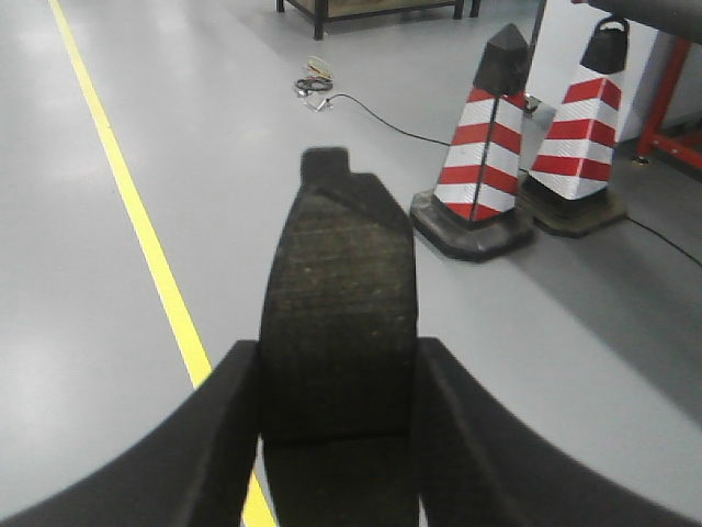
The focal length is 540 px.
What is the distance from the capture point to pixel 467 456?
8.4cm

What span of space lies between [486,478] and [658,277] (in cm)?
190.2

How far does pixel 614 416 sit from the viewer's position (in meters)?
1.30

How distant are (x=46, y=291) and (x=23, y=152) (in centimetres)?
91.3

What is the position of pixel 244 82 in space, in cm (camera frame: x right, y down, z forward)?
(-48.6, -82.4, 282.2)

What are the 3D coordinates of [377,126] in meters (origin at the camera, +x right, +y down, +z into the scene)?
(0.185, -0.522, 2.468)

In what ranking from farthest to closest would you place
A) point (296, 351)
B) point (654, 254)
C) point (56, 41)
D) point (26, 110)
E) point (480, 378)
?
point (56, 41) > point (26, 110) > point (654, 254) > point (480, 378) > point (296, 351)

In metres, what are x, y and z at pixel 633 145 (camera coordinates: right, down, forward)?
(1.253, -0.405, 2.301)

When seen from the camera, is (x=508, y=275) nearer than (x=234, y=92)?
Yes

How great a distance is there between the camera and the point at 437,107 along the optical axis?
2647mm

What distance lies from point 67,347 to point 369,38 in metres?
2.64

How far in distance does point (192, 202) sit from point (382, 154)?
31.98 inches

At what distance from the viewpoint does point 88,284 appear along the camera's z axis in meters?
1.62

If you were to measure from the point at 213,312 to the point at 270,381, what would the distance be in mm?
1470

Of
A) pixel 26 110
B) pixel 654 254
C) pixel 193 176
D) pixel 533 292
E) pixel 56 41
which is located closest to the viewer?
pixel 533 292

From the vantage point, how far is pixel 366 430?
12.6 cm

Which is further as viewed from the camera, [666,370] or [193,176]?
[193,176]

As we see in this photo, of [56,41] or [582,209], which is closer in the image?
[582,209]

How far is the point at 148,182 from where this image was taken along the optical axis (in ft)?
6.78

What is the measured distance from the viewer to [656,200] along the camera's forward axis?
202.8 centimetres

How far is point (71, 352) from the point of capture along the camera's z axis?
55.99 inches

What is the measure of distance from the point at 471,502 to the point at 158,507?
44 mm

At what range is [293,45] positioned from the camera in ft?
10.72
